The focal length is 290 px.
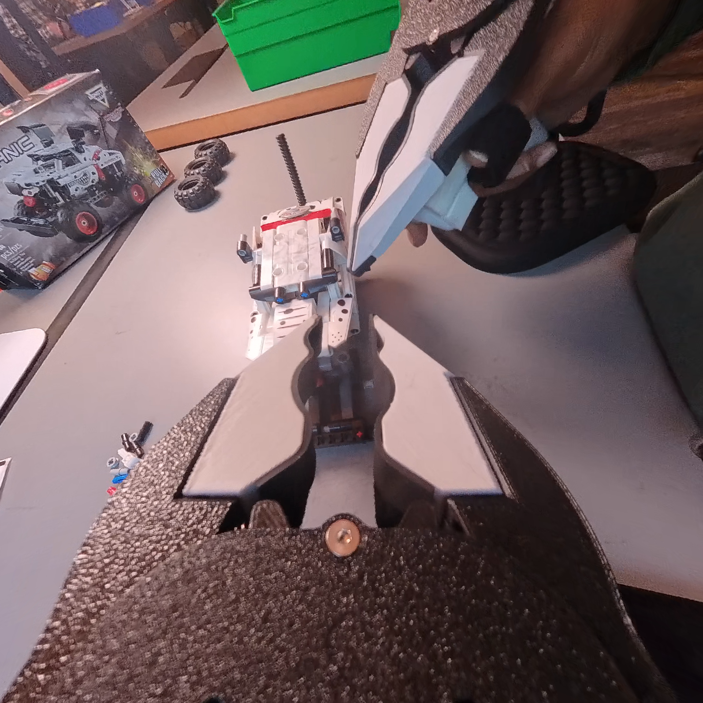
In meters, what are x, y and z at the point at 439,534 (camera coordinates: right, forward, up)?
(0.016, 0.053, -0.033)

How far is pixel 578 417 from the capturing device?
0.607ft

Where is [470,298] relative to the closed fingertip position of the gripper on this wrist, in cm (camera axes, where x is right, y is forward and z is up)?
(10.0, 9.6, 3.0)

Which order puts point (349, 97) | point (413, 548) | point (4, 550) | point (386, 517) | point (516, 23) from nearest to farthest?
point (413, 548) < point (516, 23) < point (386, 517) < point (4, 550) < point (349, 97)

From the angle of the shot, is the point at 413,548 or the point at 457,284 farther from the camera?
the point at 457,284

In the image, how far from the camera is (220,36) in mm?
927

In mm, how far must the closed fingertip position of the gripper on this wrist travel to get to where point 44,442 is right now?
308

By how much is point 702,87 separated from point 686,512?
2583 mm

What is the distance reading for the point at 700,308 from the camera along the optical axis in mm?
175

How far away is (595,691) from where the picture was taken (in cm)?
3.7

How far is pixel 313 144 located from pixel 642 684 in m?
0.568

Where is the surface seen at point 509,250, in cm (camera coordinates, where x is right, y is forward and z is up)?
(13.1, 24.4, 8.4)

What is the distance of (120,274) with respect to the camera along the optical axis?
38.2 centimetres

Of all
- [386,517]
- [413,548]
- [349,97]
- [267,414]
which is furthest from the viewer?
[349,97]

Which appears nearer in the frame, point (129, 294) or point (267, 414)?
point (267, 414)

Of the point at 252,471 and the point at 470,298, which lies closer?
the point at 252,471

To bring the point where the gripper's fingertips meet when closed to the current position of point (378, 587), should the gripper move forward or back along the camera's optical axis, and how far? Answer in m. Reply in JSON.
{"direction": "back", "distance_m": 0.107}

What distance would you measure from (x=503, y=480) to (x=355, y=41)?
2.310ft

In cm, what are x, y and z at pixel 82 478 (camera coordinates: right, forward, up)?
(-21.3, 23.4, -10.1)

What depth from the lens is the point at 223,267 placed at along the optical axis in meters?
0.345

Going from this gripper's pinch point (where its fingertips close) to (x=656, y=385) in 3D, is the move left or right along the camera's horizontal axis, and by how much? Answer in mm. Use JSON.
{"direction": "right", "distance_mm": 191}

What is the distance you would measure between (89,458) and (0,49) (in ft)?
14.570

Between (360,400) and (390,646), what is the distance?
6.79 inches

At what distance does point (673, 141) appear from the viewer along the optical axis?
135.4cm

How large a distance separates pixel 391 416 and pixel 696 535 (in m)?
0.187

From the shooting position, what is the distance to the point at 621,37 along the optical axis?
0.463 ft

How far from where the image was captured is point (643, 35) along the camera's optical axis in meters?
0.150
